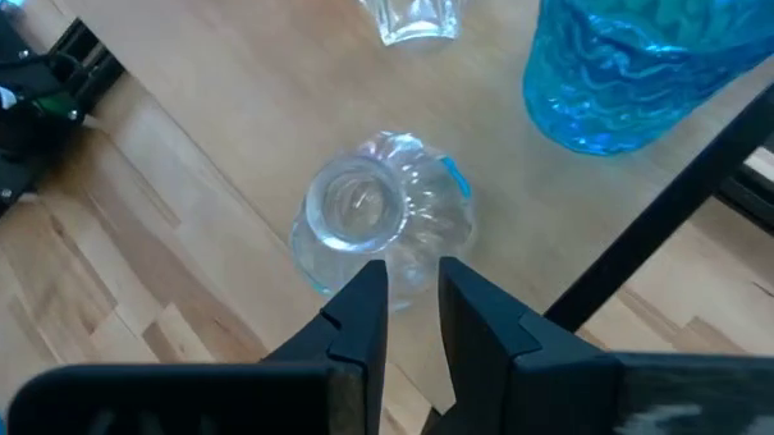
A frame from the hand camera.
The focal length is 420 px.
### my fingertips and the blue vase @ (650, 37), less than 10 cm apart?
Yes

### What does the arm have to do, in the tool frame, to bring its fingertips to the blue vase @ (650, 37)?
5.6 cm right, 5.9 cm up and 1.1 cm forward

